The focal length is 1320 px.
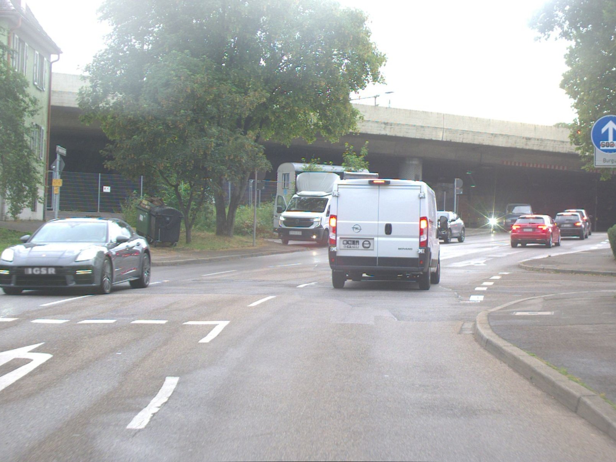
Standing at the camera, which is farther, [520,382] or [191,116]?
[191,116]

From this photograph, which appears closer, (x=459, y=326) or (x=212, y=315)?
(x=459, y=326)

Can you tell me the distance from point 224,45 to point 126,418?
138 feet

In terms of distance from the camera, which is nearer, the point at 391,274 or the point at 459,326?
the point at 459,326

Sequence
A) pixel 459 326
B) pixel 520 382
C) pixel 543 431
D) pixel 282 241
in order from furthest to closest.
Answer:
1. pixel 282 241
2. pixel 459 326
3. pixel 520 382
4. pixel 543 431

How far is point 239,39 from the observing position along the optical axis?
5020cm

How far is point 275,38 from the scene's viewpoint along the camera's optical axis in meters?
56.3

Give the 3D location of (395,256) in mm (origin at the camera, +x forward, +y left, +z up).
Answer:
(26054, -1730, -497)

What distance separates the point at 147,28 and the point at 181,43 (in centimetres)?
208

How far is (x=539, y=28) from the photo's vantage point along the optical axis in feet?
132

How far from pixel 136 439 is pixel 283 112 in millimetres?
43115

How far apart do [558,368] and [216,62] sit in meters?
39.9

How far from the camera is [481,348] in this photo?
616 inches

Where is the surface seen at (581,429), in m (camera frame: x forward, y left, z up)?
(9.64, -2.00, -1.44)

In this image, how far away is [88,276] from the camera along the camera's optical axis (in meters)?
24.2

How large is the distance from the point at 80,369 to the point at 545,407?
15.5 feet

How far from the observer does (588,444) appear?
8.96 m

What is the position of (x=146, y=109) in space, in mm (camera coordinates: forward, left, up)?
(48284, 5895, 4417)

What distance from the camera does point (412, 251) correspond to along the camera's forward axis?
85.4 ft

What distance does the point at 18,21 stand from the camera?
4816 cm

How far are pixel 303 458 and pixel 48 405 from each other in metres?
3.06

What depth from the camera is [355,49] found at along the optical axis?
5189cm

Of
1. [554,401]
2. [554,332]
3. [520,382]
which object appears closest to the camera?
[554,401]
